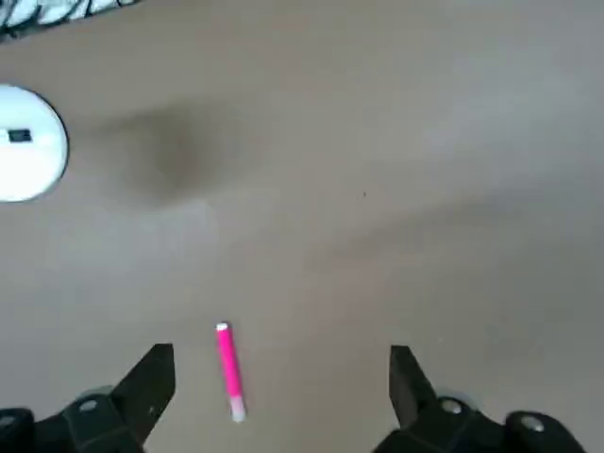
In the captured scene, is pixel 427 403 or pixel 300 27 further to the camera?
pixel 300 27

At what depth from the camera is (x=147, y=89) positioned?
44.9 centimetres

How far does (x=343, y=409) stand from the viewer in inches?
19.29

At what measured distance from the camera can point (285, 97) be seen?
1.477 ft

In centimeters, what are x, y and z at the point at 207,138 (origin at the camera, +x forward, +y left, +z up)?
(45.5, 12.0, 11.7)

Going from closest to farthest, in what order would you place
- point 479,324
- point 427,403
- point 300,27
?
point 427,403 < point 300,27 < point 479,324

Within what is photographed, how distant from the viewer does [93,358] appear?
0.484 m

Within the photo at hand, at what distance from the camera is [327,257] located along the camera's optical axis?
0.470 metres

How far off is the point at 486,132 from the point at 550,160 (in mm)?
90

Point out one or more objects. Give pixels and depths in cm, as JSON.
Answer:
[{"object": "pink marker", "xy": [227, 370], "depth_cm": 47.6}]

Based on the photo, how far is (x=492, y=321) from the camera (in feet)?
1.570

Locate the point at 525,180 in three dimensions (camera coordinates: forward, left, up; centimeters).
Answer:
(46.0, -28.1, 6.5)

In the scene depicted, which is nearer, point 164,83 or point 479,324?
point 164,83

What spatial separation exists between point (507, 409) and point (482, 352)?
0.088m

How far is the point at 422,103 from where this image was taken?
451 millimetres

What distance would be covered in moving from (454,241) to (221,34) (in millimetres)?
388

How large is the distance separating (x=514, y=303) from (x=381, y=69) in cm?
34.6

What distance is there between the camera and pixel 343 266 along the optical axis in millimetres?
471
